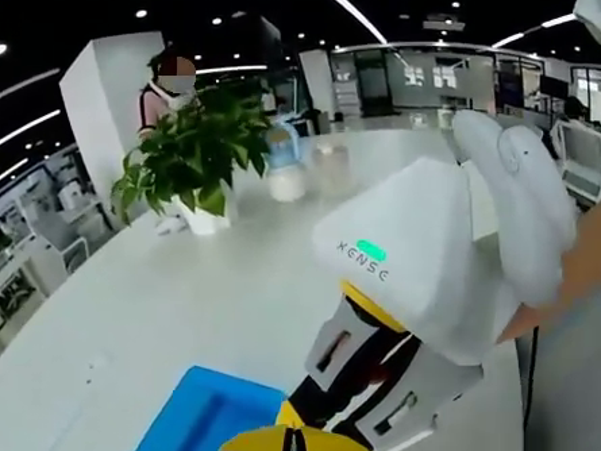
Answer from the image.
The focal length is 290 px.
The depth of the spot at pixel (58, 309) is 0.563 m.
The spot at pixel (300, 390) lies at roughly 0.147 m from the camera.
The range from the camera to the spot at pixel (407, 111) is 5.189 m.
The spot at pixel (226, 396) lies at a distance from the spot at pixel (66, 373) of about 0.374 m.
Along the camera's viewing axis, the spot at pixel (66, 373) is 0.346 m out.
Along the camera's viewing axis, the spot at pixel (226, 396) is 0.272 m out.
